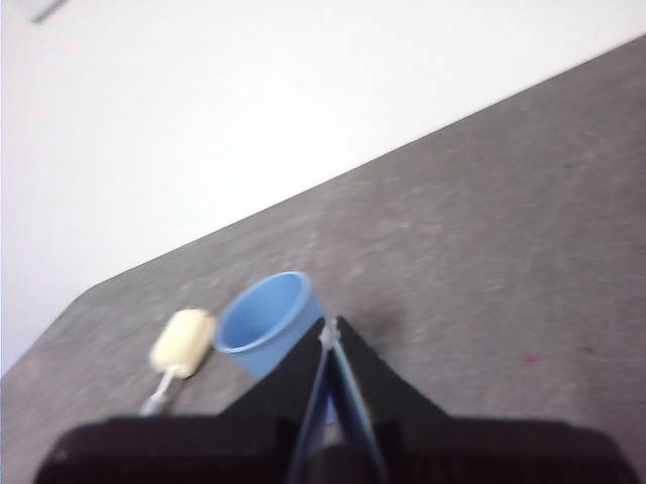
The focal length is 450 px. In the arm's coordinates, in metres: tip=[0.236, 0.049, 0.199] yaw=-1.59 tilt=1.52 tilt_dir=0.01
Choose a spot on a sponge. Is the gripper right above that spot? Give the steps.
Sponge: pixel (184, 341)
Where the gripper would land: below the picture
Gap right in the picture ~ -0.259 m
Gap up in the picture ~ 0.318 m
Picture right, in the arm's axes = (cos(yaw), sin(yaw)) = (cos(-1.59), sin(-1.59)) = (-0.019, -1.000)
Picture up, in the arm's axes = (-sin(yaw), cos(yaw)) = (1.000, -0.019)
Move = gap right * picture right + gap up * picture up = -0.259 * (-0.019, -1.000) + 0.318 * (1.000, -0.019) = (0.323, 0.253) m
New position = tip + move = (0.236, 0.049) + (0.323, 0.253) = (0.559, 0.302) m
Distance to move = sqrt(0.323**2 + 0.253**2) = 0.410 m
Lined up (within 0.02 m)? 0.410 >= 0.02, so no
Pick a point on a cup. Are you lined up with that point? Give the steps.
Cup: pixel (266, 322)
Where the gripper would land: below the picture
Gap right in the picture ~ -0.111 m
Gap up in the picture ~ 0.209 m
Picture right, in the arm's axes = (cos(yaw), sin(yaw)) = (cos(-1.59), sin(-1.59)) = (-0.019, -1.000)
Picture up, in the arm's axes = (-sin(yaw), cos(yaw)) = (1.000, -0.019)
Move = gap right * picture right + gap up * picture up = -0.111 * (-0.019, -1.000) + 0.209 * (1.000, -0.019) = (0.211, 0.107) m
New position = tip + move = (0.236, 0.049) + (0.211, 0.107) = (0.447, 0.156) m
Distance to move = sqrt(0.211**2 + 0.107**2) = 0.237 m
Lined up (within 0.02 m)? 0.237 >= 0.02, so no
